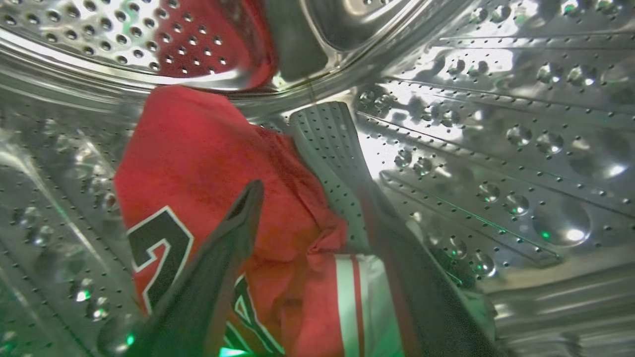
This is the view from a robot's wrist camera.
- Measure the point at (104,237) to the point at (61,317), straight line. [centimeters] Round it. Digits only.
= 6
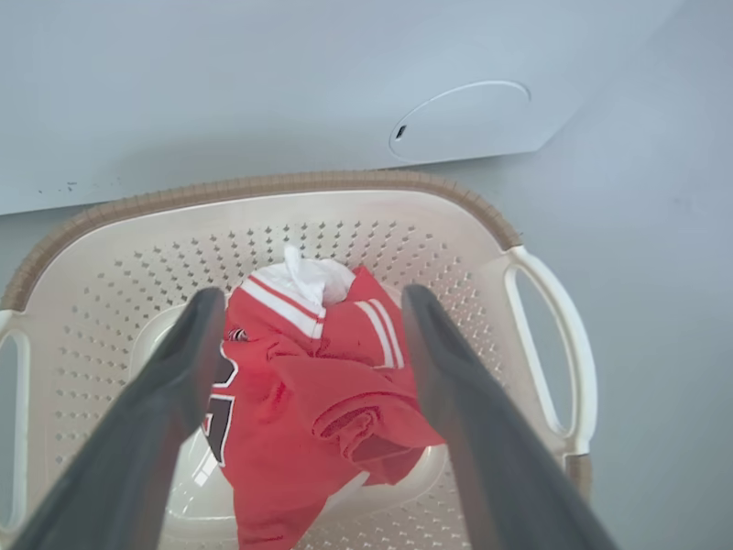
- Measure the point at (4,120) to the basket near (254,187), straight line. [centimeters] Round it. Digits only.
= 16
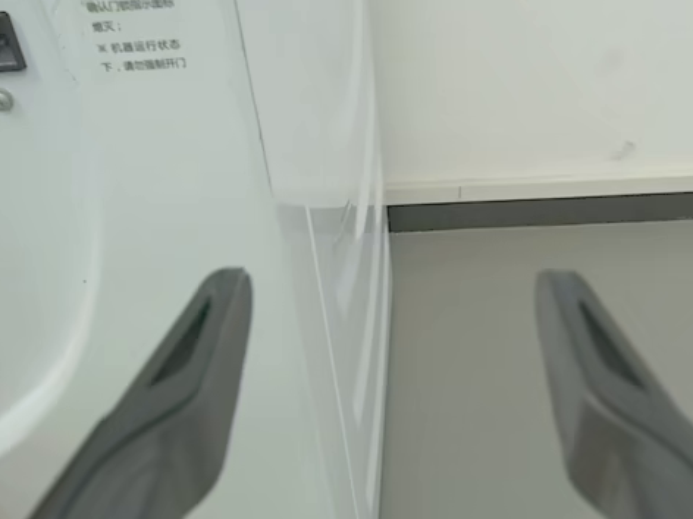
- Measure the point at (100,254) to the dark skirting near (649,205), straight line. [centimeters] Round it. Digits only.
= 80
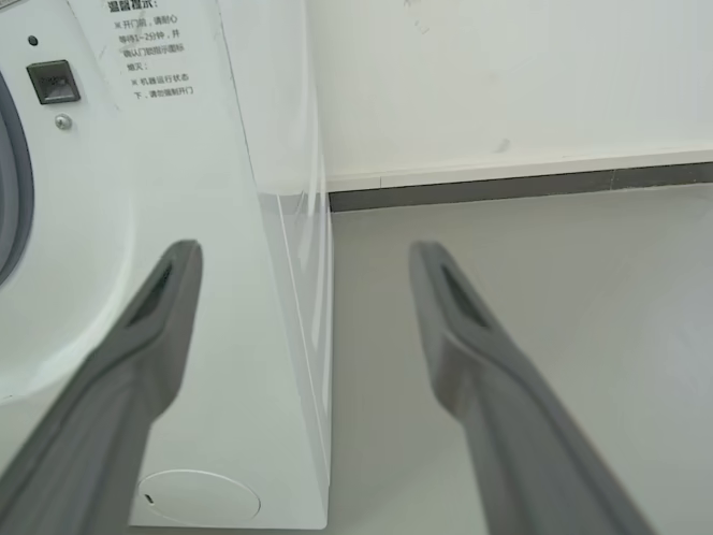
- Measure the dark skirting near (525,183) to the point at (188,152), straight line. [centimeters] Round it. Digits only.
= 80
